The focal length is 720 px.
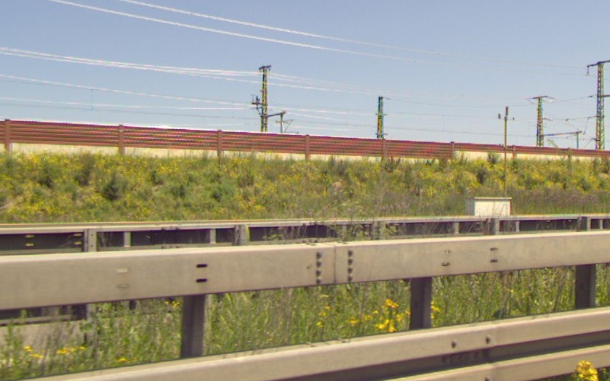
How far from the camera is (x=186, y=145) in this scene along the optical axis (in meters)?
36.5

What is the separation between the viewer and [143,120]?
117 feet

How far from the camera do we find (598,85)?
66.1 m

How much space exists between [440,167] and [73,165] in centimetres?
1969

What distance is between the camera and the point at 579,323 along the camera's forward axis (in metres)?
3.84

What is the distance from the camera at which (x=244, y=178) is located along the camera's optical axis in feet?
113

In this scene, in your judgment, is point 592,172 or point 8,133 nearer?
point 8,133

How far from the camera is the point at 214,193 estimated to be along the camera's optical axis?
32476 mm

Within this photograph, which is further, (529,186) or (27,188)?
(529,186)

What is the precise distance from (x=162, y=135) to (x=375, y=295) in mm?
32434

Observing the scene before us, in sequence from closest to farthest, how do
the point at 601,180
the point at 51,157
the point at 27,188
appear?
1. the point at 27,188
2. the point at 51,157
3. the point at 601,180

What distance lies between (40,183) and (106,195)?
104 inches

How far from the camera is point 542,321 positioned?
374cm

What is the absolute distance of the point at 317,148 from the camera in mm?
39642

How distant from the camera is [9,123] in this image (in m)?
33.0

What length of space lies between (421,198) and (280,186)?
264 inches

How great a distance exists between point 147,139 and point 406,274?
33.1 metres

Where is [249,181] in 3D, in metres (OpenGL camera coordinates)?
(-2.63, 0.46, -34.44)

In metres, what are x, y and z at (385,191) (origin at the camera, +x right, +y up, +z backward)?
(3.86, -0.07, -33.80)

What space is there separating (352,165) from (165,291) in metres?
34.9

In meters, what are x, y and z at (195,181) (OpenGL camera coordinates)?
(-4.96, 0.43, -33.09)

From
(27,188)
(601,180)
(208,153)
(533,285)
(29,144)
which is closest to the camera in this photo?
(533,285)

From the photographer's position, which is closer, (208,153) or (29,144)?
(29,144)
